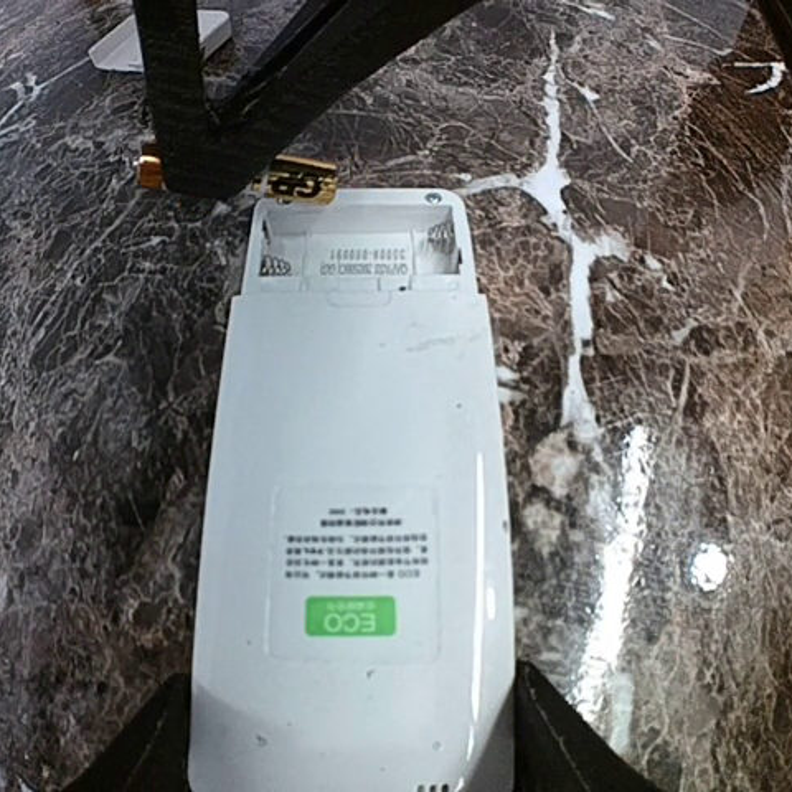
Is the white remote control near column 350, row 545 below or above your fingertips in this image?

Above.

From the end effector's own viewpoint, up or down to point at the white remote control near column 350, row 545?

Up.

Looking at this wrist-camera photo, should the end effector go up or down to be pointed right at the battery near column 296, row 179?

Up.

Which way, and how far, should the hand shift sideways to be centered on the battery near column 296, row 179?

0.012 meters to the left.

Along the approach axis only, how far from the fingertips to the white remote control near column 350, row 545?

0.013 meters.

